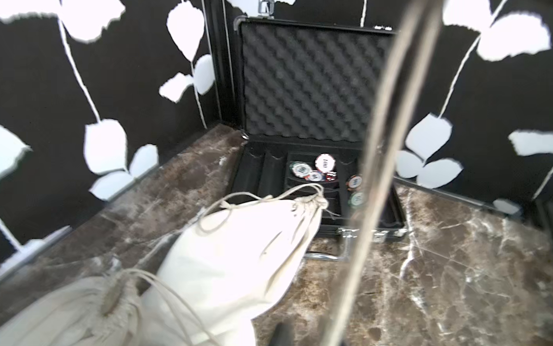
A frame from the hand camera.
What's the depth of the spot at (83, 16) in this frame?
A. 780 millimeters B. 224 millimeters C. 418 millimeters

C.

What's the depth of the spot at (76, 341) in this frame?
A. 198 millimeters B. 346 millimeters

A.

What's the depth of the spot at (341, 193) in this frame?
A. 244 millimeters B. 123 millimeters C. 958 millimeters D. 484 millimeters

D.

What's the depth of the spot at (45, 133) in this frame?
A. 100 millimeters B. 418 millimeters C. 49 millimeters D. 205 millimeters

B.

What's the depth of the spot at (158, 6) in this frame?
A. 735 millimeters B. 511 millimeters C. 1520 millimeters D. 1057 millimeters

B.

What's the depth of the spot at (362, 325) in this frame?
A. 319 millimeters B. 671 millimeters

A.

